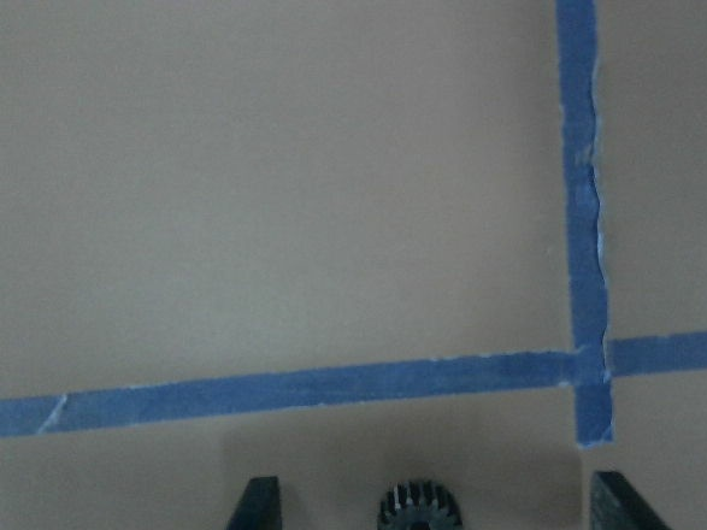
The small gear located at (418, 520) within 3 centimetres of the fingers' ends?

yes

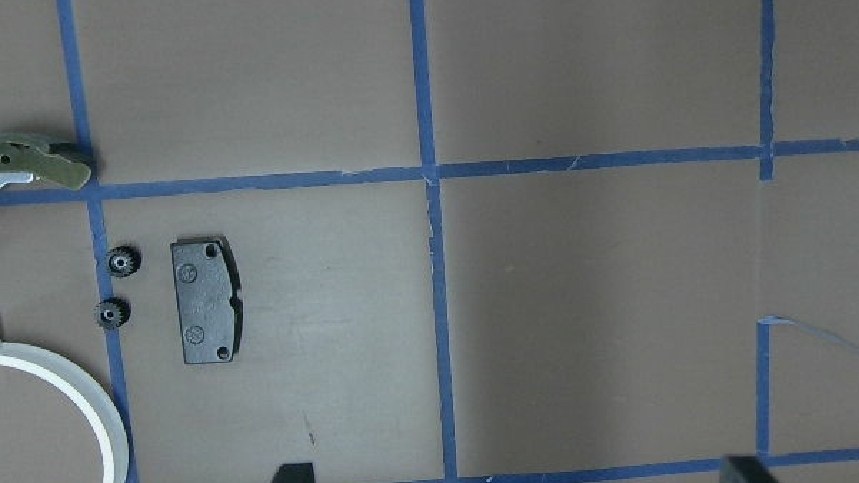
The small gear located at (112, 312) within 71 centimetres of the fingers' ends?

yes

